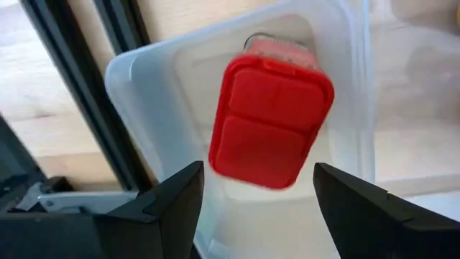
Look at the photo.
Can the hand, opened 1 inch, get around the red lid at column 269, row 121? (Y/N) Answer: N.
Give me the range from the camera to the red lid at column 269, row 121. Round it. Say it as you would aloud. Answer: Four inches.
